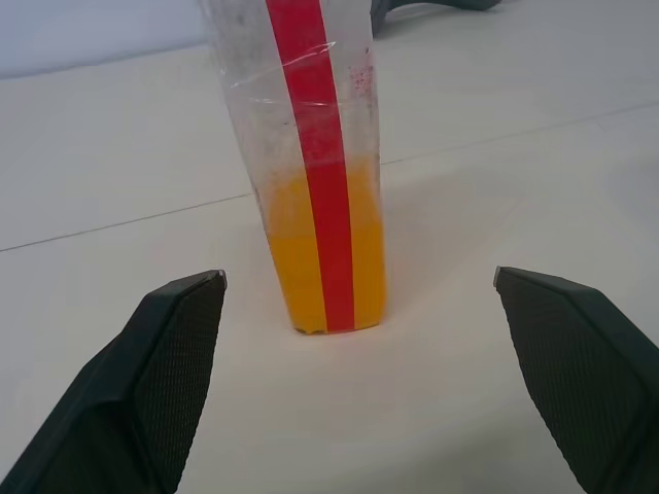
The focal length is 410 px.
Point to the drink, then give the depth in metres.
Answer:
[324,252], 0.147 metres

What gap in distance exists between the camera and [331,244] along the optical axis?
146mm

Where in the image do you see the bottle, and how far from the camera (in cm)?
[314, 165], 12.8 cm

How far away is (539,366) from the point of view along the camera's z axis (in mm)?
83

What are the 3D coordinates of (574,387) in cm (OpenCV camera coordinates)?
(4.4, 2.5, 7.2)

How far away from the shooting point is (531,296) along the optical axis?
0.086 metres

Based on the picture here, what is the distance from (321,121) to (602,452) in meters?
0.102

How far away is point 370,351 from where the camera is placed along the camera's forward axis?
0.162 meters

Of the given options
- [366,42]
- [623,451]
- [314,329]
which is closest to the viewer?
[623,451]

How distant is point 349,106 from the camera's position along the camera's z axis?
11.9cm

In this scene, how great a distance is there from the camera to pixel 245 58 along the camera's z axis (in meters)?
0.112

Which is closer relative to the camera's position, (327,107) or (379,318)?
(327,107)

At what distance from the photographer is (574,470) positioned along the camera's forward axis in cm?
7.2

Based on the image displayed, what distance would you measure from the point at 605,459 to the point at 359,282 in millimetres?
102

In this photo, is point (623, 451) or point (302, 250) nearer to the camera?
point (623, 451)

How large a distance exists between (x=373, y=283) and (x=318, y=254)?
0.091ft

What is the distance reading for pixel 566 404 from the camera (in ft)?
0.243

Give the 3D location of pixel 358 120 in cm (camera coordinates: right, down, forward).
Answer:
(0.8, -3.9, 12.2)
